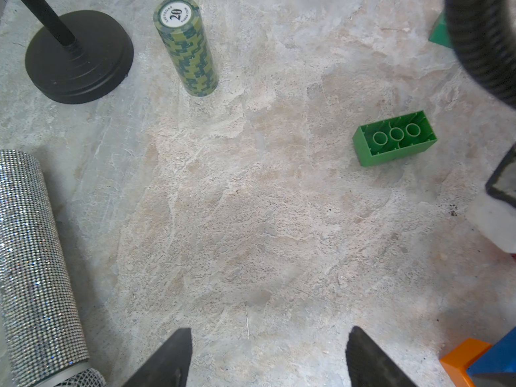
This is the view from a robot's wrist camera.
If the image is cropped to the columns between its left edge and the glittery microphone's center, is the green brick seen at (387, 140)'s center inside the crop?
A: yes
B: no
B
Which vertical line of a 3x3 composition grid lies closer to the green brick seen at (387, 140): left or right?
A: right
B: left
A
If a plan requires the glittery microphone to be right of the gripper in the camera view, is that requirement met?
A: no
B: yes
A
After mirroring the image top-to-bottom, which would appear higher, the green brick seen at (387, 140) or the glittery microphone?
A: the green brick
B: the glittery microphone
B
